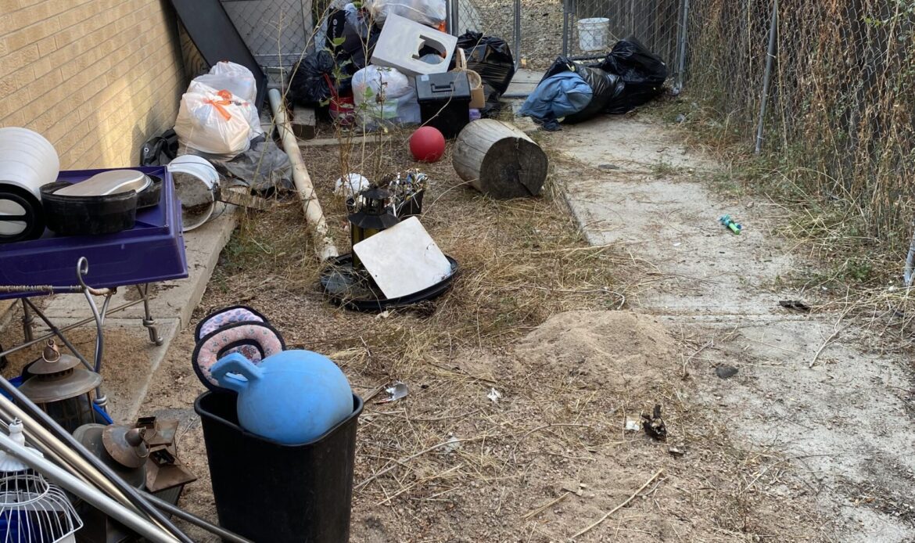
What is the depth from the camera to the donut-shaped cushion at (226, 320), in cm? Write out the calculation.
Edges: (194, 339), (267, 319)
Physical size across the line of sight ≈ 26.8 cm
Apparent size = √((267 - 194)² + (339 - 319)²) = 76 px
Focal length ≈ 790 px
Depth = focal length × physical size / apparent size = 790 × 26.8 / 76 = 278.6 cm
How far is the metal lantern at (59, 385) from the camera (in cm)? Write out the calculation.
Edges: (29, 363), (98, 421)
Physical size across the line of sight ≈ 29.3 cm
Apparent size = √((98 - 29)² + (421 - 363)²) = 90 px
Depth = focal length × physical size / apparent size = 790 × 29.3 / 90 = 257.2 cm
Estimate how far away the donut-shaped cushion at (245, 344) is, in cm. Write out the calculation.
Edges: (200, 381), (274, 327)
Physical size across the line of sight ≈ 30.5 cm
Apparent size = √((274 - 200)² + (381 - 327)²) = 92 px
Depth = focal length × physical size / apparent size = 790 × 30.5 / 92 = 261.9 cm
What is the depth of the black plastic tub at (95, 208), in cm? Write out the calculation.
Edges: (43, 208), (136, 208)
Physical size across the line of sight ≈ 34.8 cm
Apparent size = 136 - 43 = 93 px
Depth = focal length × physical size / apparent size = 790 × 34.8 / 93 = 295.6 cm
